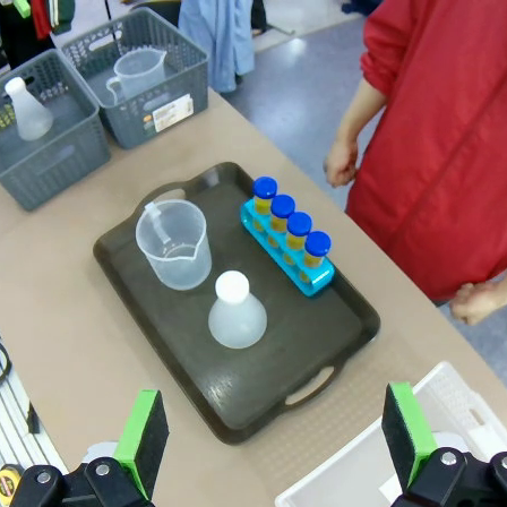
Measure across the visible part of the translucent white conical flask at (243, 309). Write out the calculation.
Physical size ≈ 7.3 cm
Edge pixels: (211, 309), (264, 309)
Size in pixels = 264 - 211 = 53 px
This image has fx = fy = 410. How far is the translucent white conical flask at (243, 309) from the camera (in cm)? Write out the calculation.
Depth = focal length · physical size / size in pixels = 410 · 7.3 / 53 = 56.5 cm
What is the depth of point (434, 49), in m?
0.496
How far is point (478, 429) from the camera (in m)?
0.497
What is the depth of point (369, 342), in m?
0.566
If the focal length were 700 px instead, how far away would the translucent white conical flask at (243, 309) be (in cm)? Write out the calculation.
Depth = focal length · physical size / size in pixels = 700 · 7.3 / 53 = 96.4 cm
